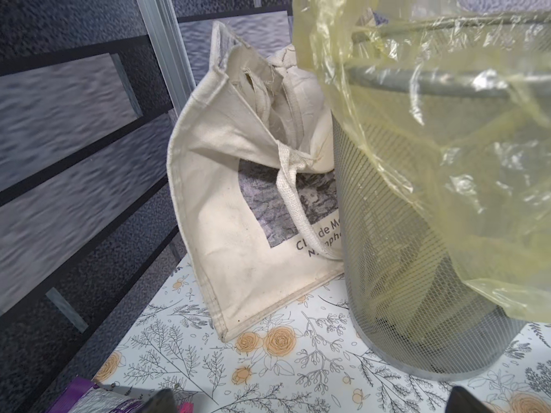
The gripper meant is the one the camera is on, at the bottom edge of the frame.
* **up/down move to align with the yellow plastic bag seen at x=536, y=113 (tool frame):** up 83mm
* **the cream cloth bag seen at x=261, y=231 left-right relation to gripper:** left
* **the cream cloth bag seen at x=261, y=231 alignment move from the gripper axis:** left 55mm, down 48mm
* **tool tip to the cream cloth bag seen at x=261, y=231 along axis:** 234mm
